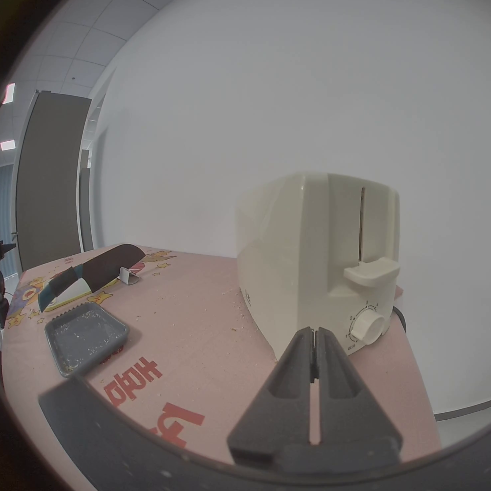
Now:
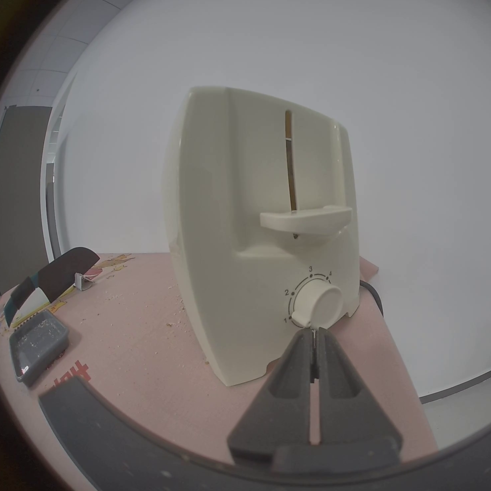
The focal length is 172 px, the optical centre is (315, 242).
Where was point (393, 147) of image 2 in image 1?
[428, 182]
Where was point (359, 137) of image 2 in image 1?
[398, 171]
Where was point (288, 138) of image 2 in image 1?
[362, 209]
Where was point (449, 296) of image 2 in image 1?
[465, 322]
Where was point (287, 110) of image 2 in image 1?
[363, 187]
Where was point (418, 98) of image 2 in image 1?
[454, 135]
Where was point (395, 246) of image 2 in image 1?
[421, 272]
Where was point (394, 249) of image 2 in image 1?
[419, 275]
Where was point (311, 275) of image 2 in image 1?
[366, 306]
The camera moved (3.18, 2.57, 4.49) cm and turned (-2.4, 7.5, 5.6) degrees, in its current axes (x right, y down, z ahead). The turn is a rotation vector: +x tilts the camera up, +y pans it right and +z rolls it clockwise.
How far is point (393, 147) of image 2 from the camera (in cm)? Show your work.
Match in image 1: (428, 182)
Lens distortion: too large to triangulate
Depth ≈ 30.2 cm
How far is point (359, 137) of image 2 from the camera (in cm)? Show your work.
Match in image 1: (398, 171)
Lens distortion: too large to triangulate
Depth ≈ 30.4 cm
